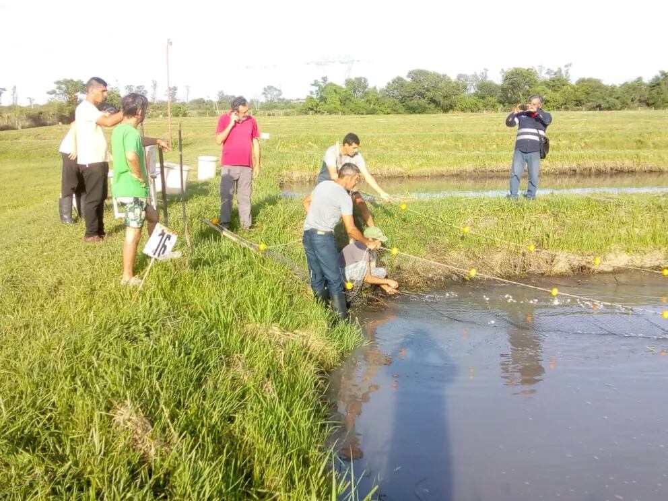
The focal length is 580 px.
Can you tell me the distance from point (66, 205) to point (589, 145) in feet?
83.1

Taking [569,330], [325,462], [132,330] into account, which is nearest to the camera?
[325,462]

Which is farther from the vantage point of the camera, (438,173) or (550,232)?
(438,173)

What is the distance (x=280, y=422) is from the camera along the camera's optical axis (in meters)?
4.04

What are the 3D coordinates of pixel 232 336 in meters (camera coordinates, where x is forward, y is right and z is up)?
(5.13, -0.90, -0.76)

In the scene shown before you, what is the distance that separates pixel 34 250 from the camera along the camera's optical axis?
7180 mm

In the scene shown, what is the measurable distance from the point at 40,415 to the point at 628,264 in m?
8.78

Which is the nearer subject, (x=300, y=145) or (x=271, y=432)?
(x=271, y=432)

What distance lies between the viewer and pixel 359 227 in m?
9.25

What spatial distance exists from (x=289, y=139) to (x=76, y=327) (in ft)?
81.8

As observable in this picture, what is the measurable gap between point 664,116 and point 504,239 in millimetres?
44664

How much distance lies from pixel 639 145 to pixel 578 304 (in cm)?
2359

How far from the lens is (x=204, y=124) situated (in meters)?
45.7

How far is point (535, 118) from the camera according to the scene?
34.8ft

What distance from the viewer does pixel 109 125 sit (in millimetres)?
6445

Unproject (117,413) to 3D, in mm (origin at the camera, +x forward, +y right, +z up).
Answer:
(3639, -1364, -1024)

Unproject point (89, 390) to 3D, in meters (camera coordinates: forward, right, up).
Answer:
(3.83, -1.62, -0.93)

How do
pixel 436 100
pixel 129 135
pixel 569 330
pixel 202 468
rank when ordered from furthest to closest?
1. pixel 436 100
2. pixel 569 330
3. pixel 129 135
4. pixel 202 468

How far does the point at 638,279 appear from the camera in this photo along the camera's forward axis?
8977 millimetres

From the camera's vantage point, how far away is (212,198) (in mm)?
11016

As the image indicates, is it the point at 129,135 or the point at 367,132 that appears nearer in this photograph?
the point at 129,135

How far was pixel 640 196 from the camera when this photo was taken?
11070 mm

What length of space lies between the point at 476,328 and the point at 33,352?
486 centimetres
